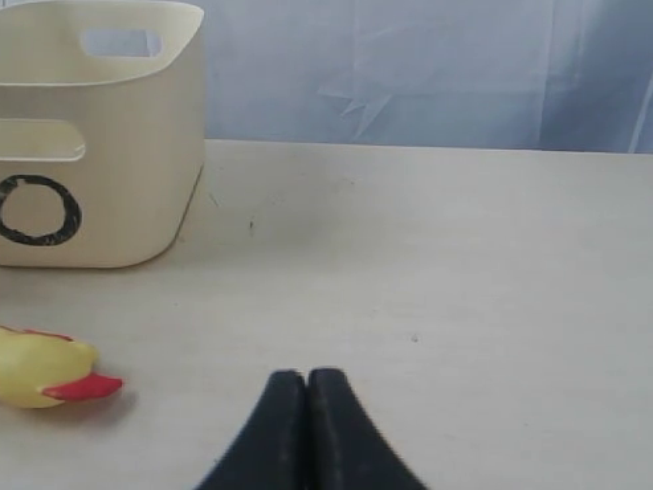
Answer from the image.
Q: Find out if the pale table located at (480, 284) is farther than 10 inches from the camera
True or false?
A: true
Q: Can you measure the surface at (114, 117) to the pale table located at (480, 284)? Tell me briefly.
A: Straight line: 11.0 inches.
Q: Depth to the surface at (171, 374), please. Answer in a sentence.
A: That's 15.5 inches.
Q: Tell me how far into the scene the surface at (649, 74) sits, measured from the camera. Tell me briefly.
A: Depth: 30.9 inches.
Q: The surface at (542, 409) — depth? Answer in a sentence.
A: It's roughly 14.9 inches from the lens.
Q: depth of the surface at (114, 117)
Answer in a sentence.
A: It's about 16.2 inches away.
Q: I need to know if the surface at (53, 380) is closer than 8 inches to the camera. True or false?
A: false
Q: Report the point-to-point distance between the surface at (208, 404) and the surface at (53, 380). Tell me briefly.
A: Roughly 3.3 inches.
